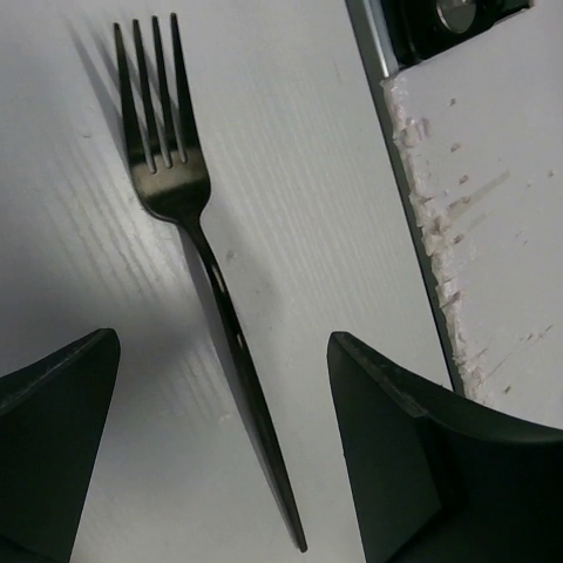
Picture this frame reflected across its vertical center line. On which side of the fork at x=169, y=175, left or right, does the chipped white slab at x=508, y=117 land?
left

To separate the fork at x=169, y=175 from the chipped white slab at x=508, y=117 by inserting the gripper between them, on which side of the fork at x=169, y=175 does it enter in the image, right or left?
right

Relative to the fork at x=169, y=175, does the chipped white slab at x=508, y=117 belong to the foreground or the background of the shot?
the background

If I tell someone to run a cable straight from the camera to one object, which needs more cable, the chipped white slab at x=508, y=117 or the fork at x=169, y=175?
the chipped white slab

